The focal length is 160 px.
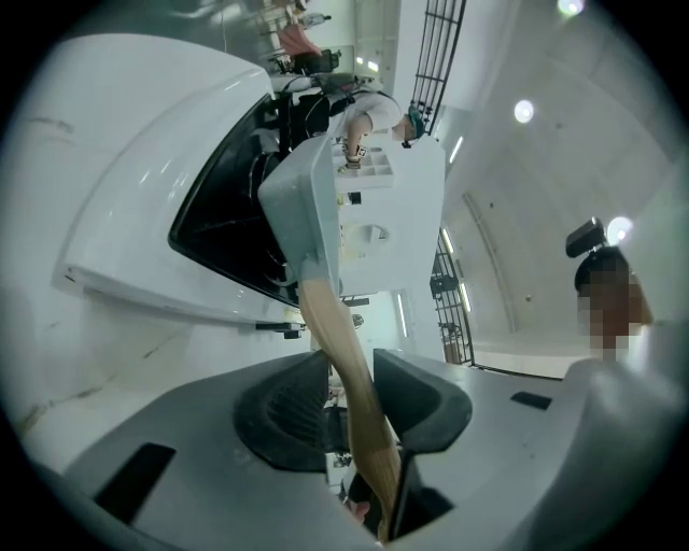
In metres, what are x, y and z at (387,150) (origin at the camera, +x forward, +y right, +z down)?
(2.928, 0.835, -2.639)

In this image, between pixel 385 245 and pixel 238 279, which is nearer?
pixel 238 279

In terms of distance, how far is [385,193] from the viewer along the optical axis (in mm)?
2618

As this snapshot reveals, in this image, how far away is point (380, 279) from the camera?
2.289 m

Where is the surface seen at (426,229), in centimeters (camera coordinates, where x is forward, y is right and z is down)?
(247.4, 130.1, -72.0)

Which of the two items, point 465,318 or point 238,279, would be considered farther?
point 465,318

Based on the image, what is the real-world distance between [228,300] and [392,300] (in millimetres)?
4604

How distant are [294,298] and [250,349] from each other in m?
0.110

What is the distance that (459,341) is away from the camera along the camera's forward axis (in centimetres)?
343.4

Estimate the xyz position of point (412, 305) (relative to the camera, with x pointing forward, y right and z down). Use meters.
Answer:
(3.850, 1.622, 0.796)

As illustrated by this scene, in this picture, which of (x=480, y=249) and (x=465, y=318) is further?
(x=480, y=249)

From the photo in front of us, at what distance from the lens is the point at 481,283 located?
4624mm

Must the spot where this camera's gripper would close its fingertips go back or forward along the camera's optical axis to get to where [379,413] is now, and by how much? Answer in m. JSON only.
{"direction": "back", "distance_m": 0.032}

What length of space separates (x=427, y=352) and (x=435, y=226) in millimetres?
3014

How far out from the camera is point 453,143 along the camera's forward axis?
145.94 inches

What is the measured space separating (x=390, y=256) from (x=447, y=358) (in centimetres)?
307.9

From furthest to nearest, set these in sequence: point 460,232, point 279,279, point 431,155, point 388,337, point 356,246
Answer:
point 460,232, point 388,337, point 431,155, point 356,246, point 279,279

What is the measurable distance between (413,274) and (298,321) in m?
2.348

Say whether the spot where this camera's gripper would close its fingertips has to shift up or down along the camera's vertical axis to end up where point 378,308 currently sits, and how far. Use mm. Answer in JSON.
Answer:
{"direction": "down", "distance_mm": 918}

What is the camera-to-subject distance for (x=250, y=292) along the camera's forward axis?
109mm

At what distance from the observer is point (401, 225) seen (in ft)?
8.129

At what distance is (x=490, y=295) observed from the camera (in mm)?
4258

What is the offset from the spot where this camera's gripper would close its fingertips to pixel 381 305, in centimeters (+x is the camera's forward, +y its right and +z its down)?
(429.4, 93.0, 83.2)

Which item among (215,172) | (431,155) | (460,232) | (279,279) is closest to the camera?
(215,172)

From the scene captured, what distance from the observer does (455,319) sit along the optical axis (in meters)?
3.576

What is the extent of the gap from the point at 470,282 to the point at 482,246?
1.362m

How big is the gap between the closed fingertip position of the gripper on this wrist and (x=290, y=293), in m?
0.119
